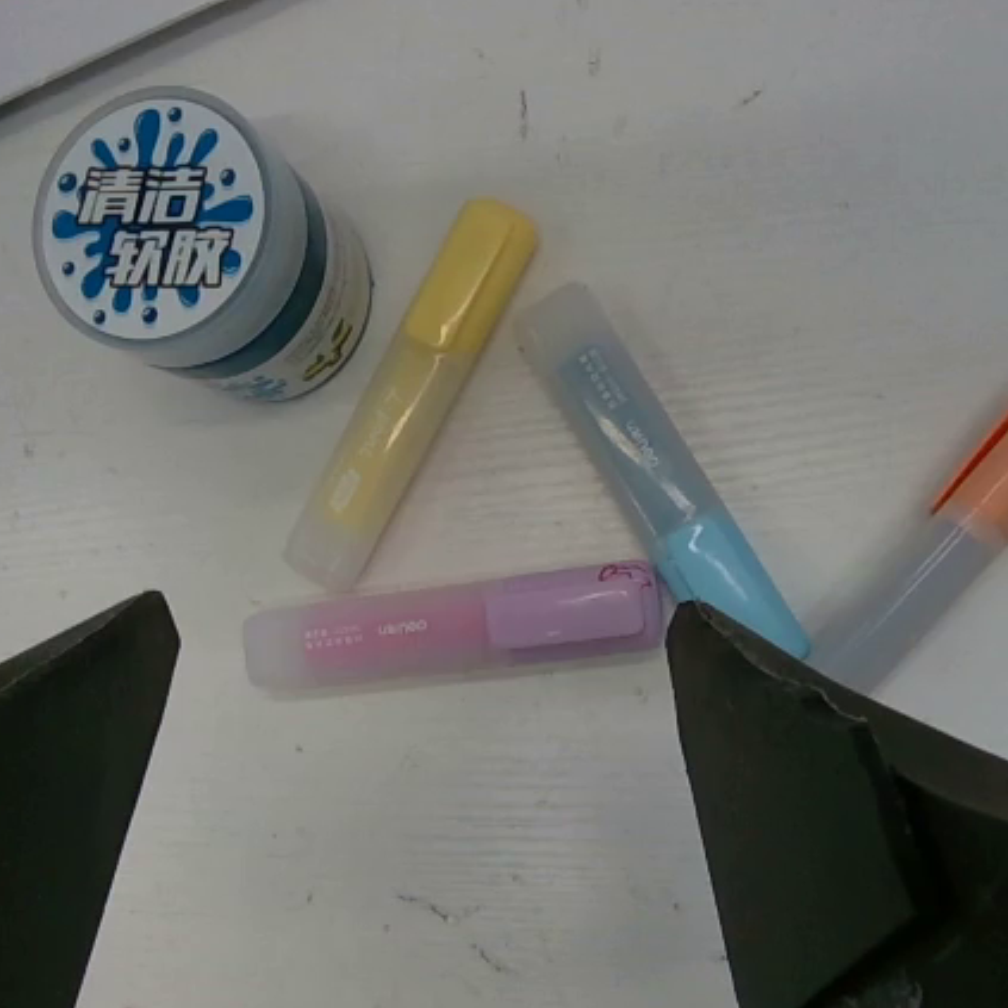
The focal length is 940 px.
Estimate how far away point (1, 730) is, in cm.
9.5
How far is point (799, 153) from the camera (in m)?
0.25
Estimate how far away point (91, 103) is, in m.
0.30
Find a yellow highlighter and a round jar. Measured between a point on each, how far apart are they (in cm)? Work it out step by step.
Yellow highlighter: pixel (465, 291), depth: about 25.4 cm
Round jar: pixel (189, 253), depth: about 21.5 cm
Gap across the image: about 6.4 cm
Depth gap = 25.4 - 21.5 = 3.9 cm
Straight-line distance = sqrt(gap across the image^2 + depth gap^2) = sqrt(6.4^2 + 3.9^2) = 7.5 cm
